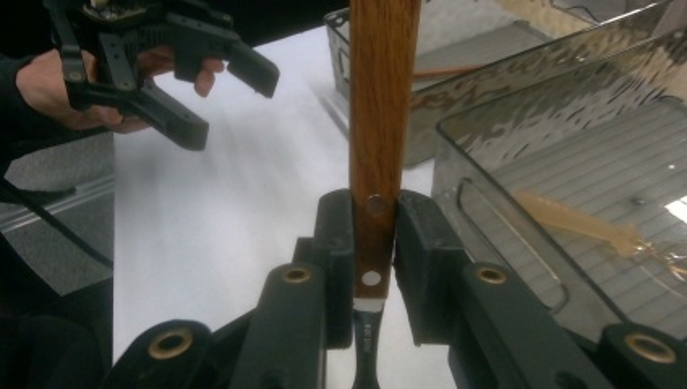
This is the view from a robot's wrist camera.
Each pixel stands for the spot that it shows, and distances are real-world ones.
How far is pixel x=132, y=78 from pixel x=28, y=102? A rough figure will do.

Straight line: 12 centimeters.

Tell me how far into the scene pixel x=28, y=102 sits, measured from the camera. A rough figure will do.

I'd estimate 25 centimeters.

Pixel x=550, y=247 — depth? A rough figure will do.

Approximately 16 centimeters.

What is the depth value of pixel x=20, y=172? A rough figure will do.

Around 133 centimeters.

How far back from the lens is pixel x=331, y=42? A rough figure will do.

Somewhere near 33 centimeters.

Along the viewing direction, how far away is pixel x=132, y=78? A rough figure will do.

19 centimeters, roughly.

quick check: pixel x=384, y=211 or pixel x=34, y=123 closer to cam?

Pixel x=384, y=211 is nearer the lens.

